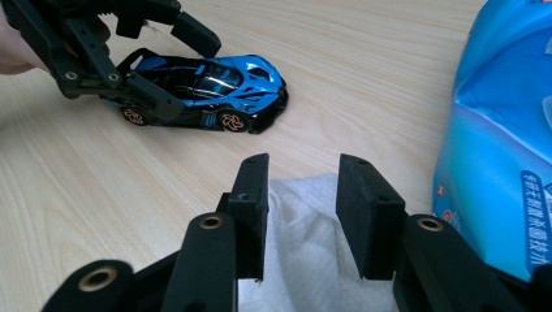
**Question:** distance camera the point at (x=182, y=176)
(in cm)
**Answer:** About 19.9 cm from the camera.

**Question:** Of the point at (x=356, y=282) and the point at (x=406, y=181), is the latter farther from the camera?
**Answer:** Yes.

**Question:** Looking at this photo, is the point at (x=238, y=242) farther from the camera than the point at (x=113, y=217)?
**Answer:** No.

**Question:** Is the point at (x=82, y=151) nearer the camera than the point at (x=99, y=191), or is it the reverse?
**Answer:** Looks like the point at (x=99, y=191).

